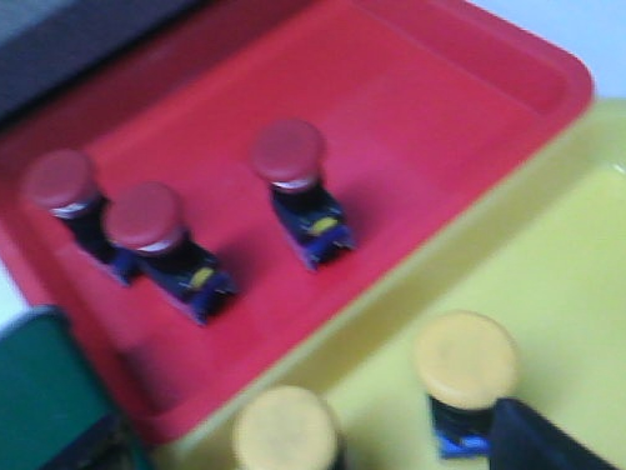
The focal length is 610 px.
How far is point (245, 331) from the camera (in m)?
0.334
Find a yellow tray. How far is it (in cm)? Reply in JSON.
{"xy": [580, 253], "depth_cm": 32.0}
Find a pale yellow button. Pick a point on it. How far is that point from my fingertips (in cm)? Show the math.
Where the fingertips would meet: pixel (319, 454), depth ~ 11.7 cm
Pale yellow button: pixel (466, 355), depth ~ 22.4 cm
Forward = object depth - fingertip depth = 22.4 - 11.7 = 10.7 cm
Right of the fingertips ~ 5.6 cm
Down from the fingertips ~ -0.7 cm
Total distance = sqrt(forward**2 + right**2 + down**2) = sqrt(10.7**2 + 5.6**2 + (-0.7)**2) = 12.1 cm
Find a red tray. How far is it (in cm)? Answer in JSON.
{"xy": [430, 96], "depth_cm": 39.8}
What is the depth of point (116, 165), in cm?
42.2
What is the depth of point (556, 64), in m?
0.349
